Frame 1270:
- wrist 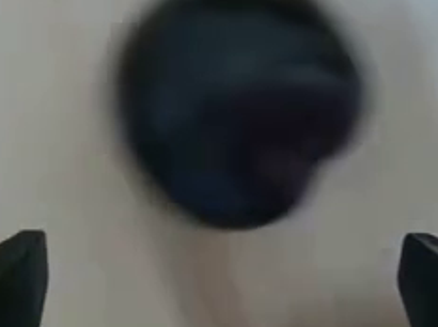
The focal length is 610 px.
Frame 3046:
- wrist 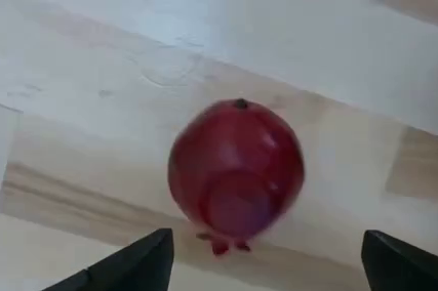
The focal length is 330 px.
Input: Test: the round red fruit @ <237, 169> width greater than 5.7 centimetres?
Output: no
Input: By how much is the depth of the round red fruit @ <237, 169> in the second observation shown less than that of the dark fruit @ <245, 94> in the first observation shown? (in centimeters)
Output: 2.3 centimetres
